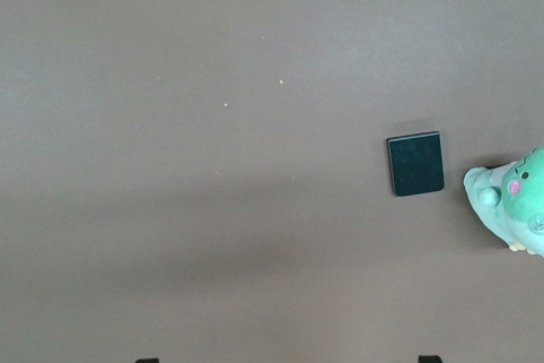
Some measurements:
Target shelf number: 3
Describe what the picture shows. A flat, dark, squarish object lies near a mint-green plush toy with a pink cheek, which is partly cut off at the right edge, on a plain surface with a few small specks.
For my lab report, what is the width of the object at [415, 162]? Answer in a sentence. To fit around the object at [415, 162], the fingers should spread 7.5 centimeters.
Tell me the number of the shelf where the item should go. Shelf 3
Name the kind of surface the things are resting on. A plain, flat greyish-brown surface
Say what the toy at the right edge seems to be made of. It seems to be made of soft plush fabric.
